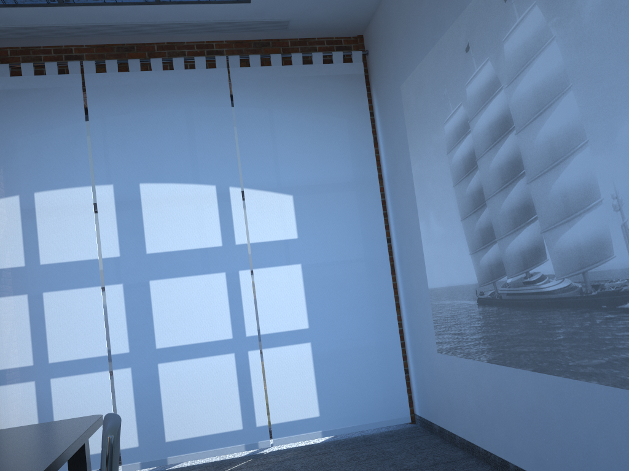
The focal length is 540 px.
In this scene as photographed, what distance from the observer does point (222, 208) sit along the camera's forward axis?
516 centimetres

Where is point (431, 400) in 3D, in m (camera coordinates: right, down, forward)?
(1.05, 1.29, 4.90)

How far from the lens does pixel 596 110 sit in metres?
2.52

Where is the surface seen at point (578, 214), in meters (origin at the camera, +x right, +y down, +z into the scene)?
(1.32, -0.21, 2.72)

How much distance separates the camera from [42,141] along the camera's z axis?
4.92m

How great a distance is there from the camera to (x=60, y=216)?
488cm

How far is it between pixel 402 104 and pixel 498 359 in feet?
7.86

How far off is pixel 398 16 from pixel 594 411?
11.5 feet

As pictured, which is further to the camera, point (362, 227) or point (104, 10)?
point (362, 227)

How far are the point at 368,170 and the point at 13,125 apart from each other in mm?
3309

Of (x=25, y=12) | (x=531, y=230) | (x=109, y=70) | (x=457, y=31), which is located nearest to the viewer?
(x=531, y=230)

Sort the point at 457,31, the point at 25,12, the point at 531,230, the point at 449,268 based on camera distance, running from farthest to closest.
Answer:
the point at 25,12
the point at 449,268
the point at 457,31
the point at 531,230

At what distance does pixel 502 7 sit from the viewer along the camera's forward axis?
3.16 meters

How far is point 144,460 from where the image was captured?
4815 millimetres

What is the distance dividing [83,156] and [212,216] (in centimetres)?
127

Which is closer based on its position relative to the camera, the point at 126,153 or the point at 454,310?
the point at 454,310

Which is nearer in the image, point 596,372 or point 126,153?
point 596,372

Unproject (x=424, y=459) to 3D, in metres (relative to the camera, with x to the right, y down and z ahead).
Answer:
(0.86, 1.57, 4.23)

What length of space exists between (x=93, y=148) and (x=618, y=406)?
14.9ft

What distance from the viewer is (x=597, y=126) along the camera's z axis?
2517 millimetres

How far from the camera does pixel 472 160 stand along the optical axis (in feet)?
12.1

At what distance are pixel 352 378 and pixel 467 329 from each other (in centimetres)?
155

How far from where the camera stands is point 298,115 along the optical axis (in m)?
5.38
